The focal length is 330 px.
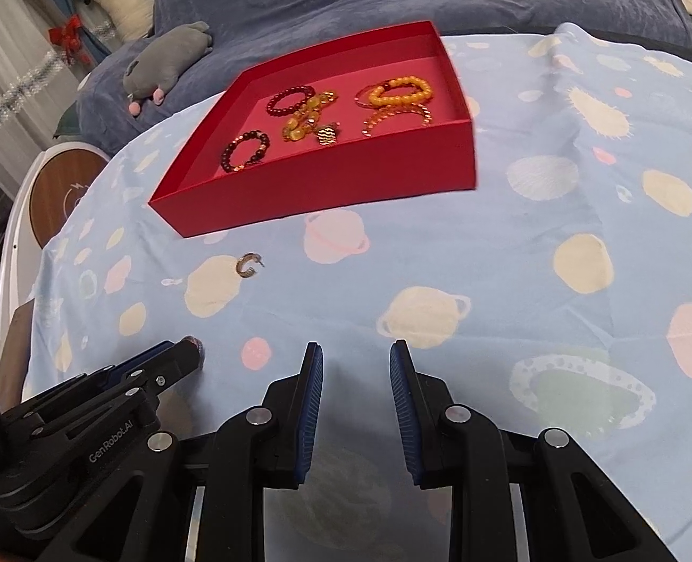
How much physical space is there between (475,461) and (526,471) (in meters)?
0.017

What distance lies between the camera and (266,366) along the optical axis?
17.1 centimetres

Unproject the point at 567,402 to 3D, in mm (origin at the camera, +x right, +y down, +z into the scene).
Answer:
(93, 52, 110)

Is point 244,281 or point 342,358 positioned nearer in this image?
point 342,358

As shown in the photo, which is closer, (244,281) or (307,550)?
(307,550)

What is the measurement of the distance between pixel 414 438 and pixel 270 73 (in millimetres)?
419

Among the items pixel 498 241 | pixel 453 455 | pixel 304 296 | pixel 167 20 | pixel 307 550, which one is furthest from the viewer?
pixel 167 20

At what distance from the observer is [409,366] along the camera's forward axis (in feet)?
0.340

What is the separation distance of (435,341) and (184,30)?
4.826 feet

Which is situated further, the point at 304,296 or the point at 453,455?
the point at 304,296

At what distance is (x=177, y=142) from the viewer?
420 mm

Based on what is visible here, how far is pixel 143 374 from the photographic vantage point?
13.3 cm

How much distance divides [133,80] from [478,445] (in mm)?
1353

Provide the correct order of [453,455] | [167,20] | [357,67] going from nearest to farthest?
[453,455] < [357,67] < [167,20]

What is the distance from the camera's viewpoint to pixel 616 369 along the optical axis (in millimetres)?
106

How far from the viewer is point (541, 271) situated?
0.473ft

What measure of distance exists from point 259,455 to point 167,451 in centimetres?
2.3

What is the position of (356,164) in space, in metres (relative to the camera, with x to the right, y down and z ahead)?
(0.006, -0.067, 0.181)

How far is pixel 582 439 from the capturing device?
0.098 meters

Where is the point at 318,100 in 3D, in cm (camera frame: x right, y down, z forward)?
(-2.8, -18.2, 29.8)

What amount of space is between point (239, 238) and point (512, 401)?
206mm

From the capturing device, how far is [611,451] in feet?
0.294

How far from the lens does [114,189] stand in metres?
0.434
